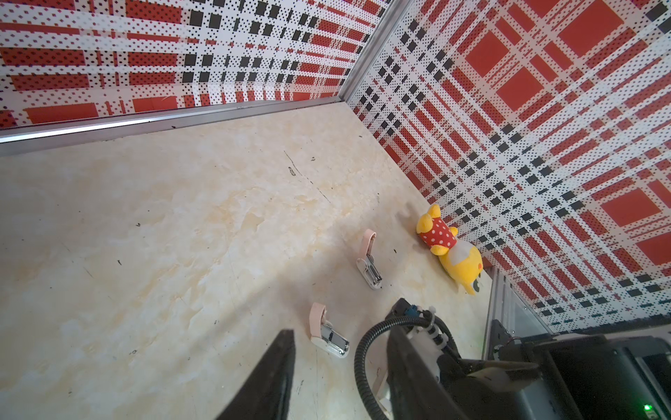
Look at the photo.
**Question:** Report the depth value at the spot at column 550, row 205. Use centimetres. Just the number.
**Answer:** 63.6

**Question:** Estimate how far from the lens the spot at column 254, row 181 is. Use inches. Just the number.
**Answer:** 17.1

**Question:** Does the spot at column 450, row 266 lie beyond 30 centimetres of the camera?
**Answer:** yes

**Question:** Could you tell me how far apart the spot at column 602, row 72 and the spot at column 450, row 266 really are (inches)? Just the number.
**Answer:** 19.6

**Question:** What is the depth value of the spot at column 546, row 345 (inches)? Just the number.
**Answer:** 8.9

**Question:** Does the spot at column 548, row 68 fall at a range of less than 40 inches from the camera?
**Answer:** yes

